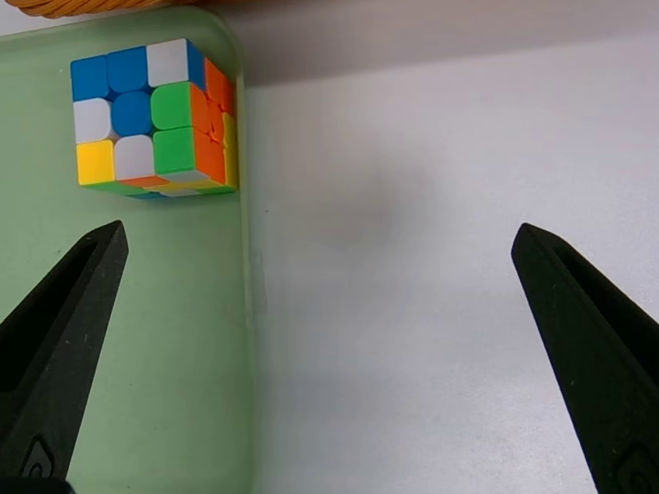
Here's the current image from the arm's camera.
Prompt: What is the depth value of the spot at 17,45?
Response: 28.4 centimetres

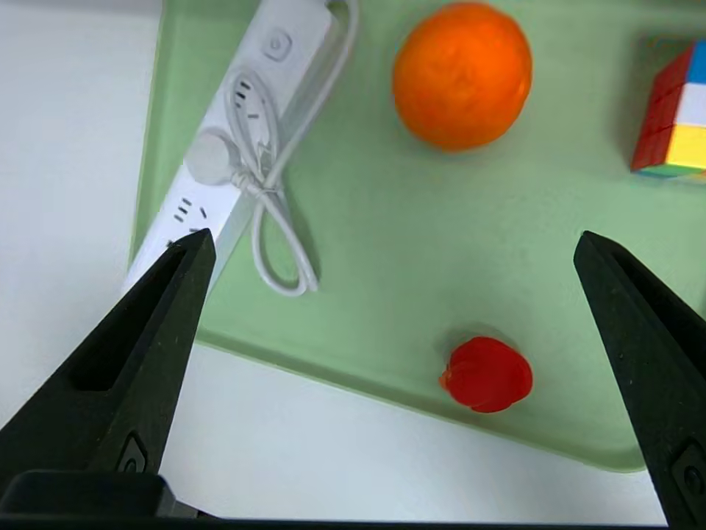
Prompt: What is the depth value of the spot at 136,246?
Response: 36.7 centimetres

